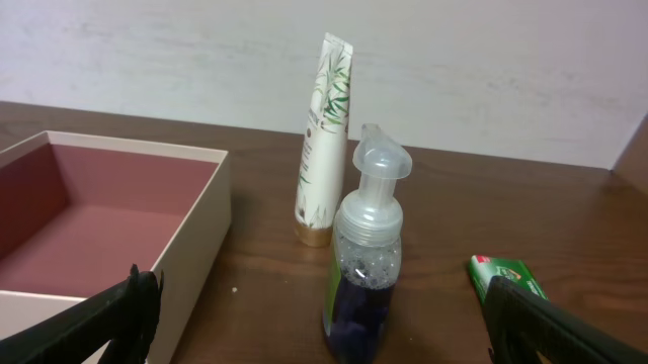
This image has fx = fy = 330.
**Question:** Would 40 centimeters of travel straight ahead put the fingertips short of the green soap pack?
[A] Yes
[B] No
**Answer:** B

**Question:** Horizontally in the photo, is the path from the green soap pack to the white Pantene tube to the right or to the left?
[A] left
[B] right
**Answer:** A

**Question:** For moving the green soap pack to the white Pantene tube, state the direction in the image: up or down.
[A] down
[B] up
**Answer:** B

